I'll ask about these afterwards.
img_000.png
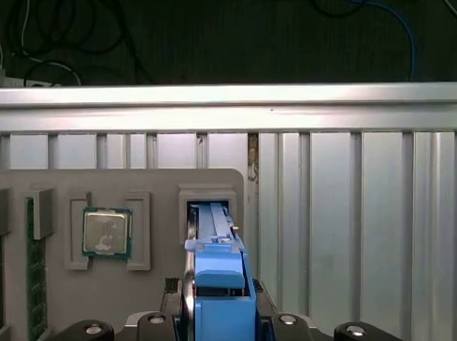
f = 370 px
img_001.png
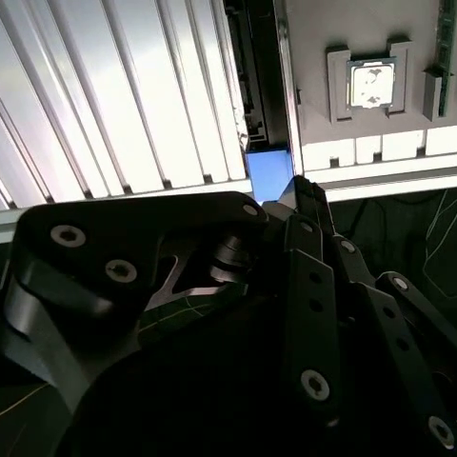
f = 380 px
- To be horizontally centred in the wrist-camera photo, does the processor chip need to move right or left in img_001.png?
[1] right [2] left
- [2] left
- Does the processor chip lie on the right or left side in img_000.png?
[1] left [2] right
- [1] left
